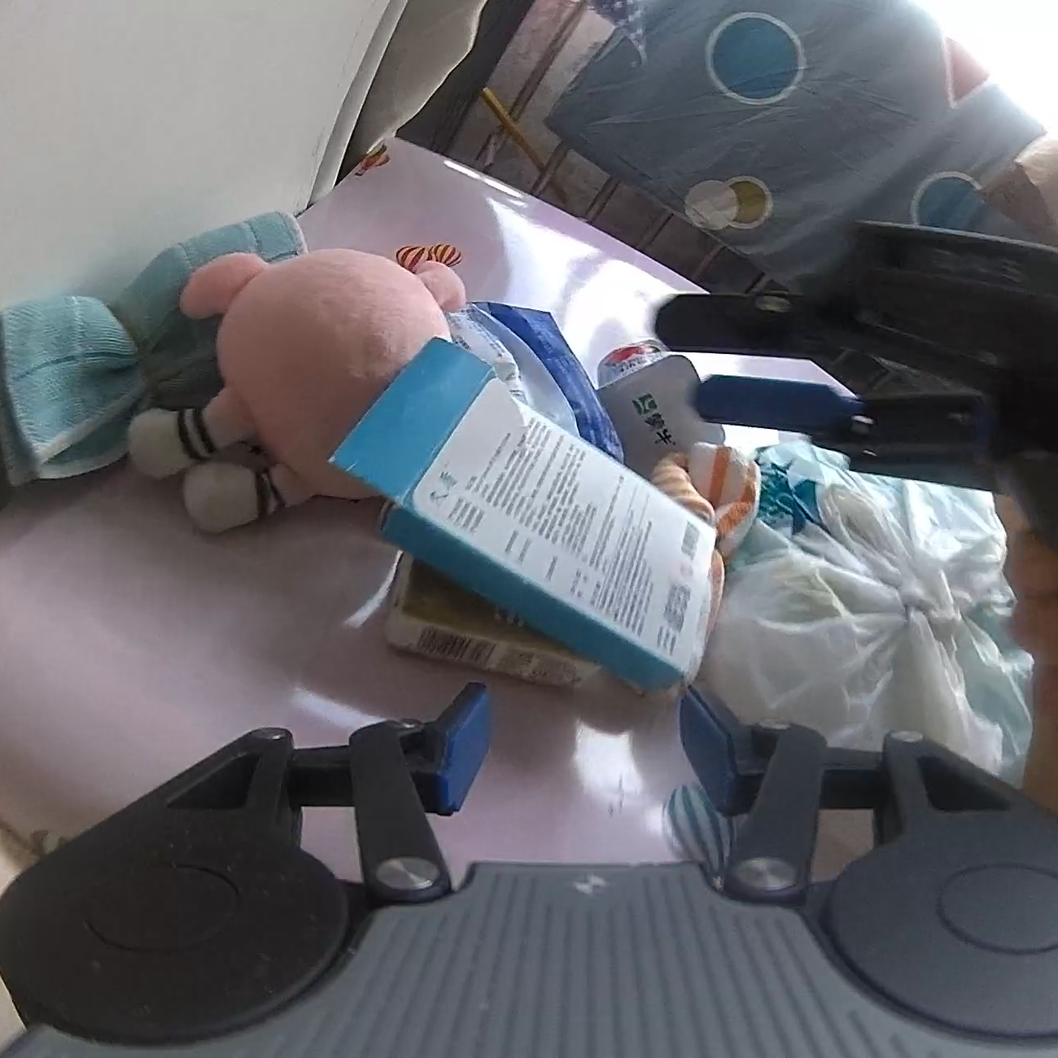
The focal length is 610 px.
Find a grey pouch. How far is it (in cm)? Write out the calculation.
Pixel: (656, 408)
Edge pixels: (630, 346), (676, 452)
Span in the image = sqrt((676 - 630)^2 + (452 - 346)^2) = 116 px
Actual span ≈ 5.7 cm
Depth = focal length * actual span / span in the image = 610 * 5.7 / 116 = 30.0 cm
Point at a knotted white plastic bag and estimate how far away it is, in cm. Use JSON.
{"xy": [867, 603], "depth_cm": 23.6}
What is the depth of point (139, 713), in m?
0.136
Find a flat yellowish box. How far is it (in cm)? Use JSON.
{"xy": [477, 640], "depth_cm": 19.4}
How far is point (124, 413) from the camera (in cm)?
16.4
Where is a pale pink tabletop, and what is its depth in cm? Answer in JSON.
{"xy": [135, 619], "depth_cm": 15.0}
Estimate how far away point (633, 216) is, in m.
1.327
